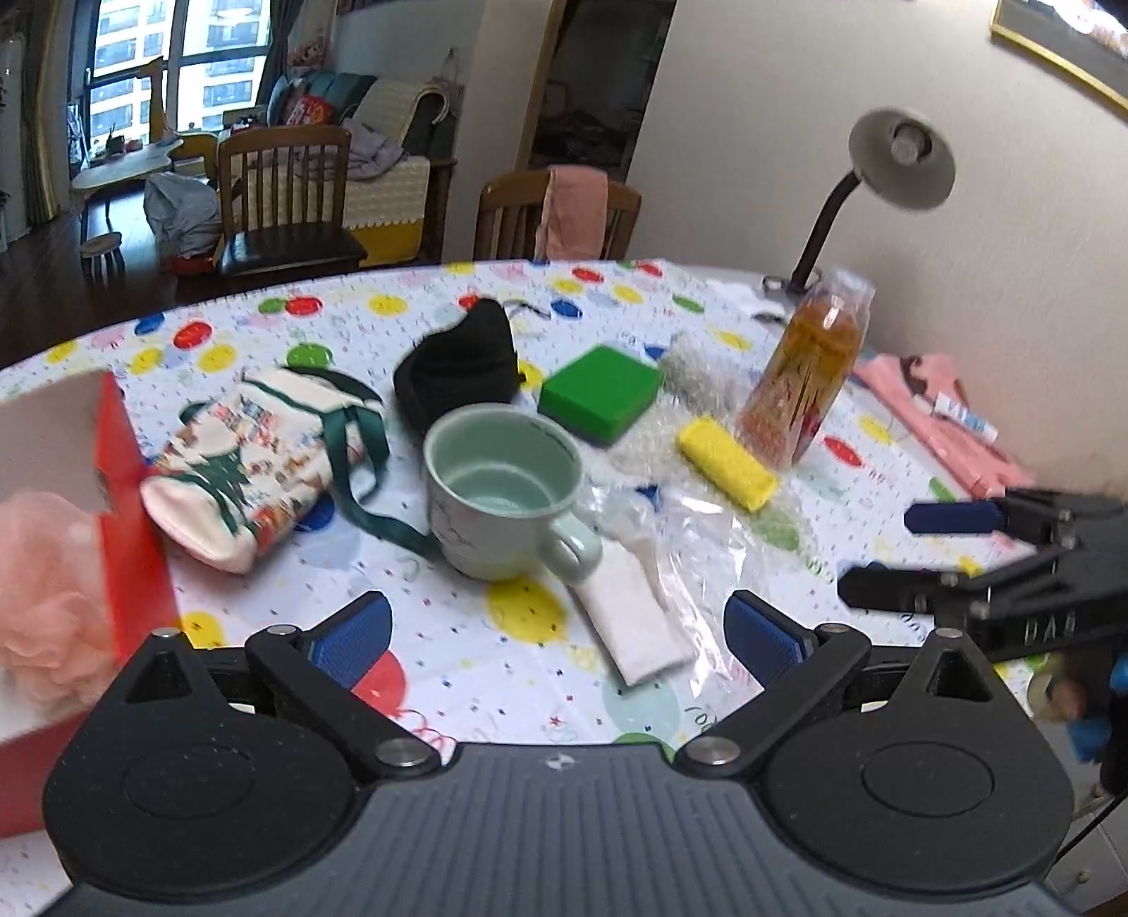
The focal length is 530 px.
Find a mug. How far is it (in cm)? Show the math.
Location: (503, 472)
Endpoints: (506, 405), (517, 575)
Span in pixels = √((517 - 506)² + (575 - 405)²) = 170 px
Actual span ≈ 10.2 cm
Depth = focal length × actual span / span in pixels = 530 × 10.2 / 170 = 31.8 cm
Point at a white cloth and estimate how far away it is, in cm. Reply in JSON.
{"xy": [636, 632], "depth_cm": 28.6}
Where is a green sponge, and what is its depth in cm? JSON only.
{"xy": [601, 393], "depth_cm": 42.0}
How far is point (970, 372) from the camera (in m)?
0.694
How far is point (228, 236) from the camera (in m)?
1.335
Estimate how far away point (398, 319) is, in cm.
51.2
